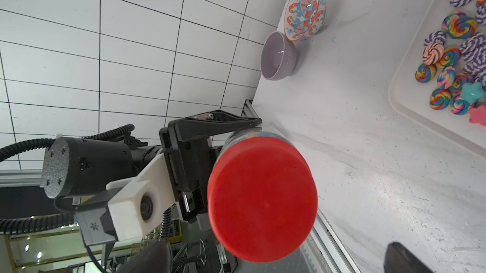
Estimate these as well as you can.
### lateral/vertical alignment correction for the red lid
Answer in a sentence.
It needs 0.8 centimetres to the left and 0.4 centimetres up.

### How far is the red lid in front of your fingers, counting only the direction they point? Answer in a sentence.
I'd say 3.3 centimetres.

